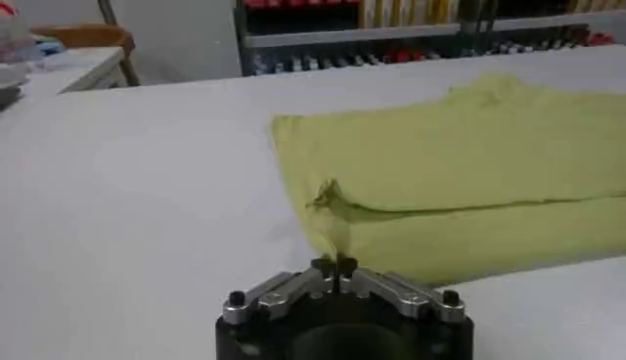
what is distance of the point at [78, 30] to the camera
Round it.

1.39 m

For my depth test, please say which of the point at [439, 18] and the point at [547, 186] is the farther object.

the point at [439, 18]

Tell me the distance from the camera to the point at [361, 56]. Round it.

1.50 m

